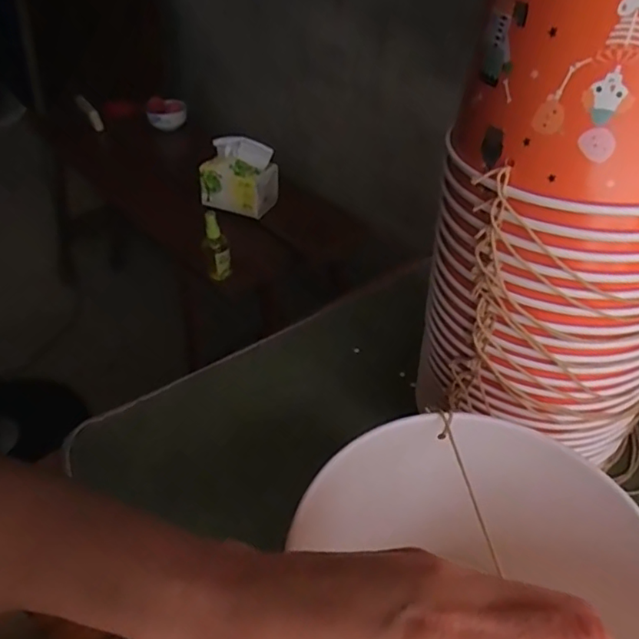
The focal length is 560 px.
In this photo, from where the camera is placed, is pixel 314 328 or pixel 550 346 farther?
pixel 314 328

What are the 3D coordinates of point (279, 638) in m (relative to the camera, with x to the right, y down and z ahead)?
(-0.012, 0.098, 0.170)

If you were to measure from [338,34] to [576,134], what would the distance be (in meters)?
1.092

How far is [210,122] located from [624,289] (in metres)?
1.403

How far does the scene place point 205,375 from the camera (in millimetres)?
509

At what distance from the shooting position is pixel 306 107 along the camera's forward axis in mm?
1480

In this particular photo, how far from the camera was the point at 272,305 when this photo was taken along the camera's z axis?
112.3cm

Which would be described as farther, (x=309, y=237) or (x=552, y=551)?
(x=309, y=237)

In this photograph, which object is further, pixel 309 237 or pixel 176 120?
pixel 176 120

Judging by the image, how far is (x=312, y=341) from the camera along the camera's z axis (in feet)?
1.794

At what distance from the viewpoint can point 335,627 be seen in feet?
0.548

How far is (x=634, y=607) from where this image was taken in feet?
0.760

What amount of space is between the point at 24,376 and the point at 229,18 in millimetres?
1034

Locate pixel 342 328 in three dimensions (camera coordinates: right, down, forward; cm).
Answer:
(2.3, 0.9, 55.5)

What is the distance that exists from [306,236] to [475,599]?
3.218 feet

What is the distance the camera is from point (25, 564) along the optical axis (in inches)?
9.49

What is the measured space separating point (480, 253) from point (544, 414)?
125 mm

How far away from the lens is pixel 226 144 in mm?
1097

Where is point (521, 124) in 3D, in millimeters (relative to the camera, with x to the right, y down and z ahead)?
(100, -96, 273)

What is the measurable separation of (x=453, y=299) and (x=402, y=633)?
0.777 ft

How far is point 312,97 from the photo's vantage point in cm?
147.0

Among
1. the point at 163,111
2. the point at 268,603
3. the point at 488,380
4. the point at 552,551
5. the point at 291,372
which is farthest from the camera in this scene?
the point at 163,111

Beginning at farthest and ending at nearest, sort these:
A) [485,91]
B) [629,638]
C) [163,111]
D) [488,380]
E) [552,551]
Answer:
1. [163,111]
2. [488,380]
3. [485,91]
4. [552,551]
5. [629,638]
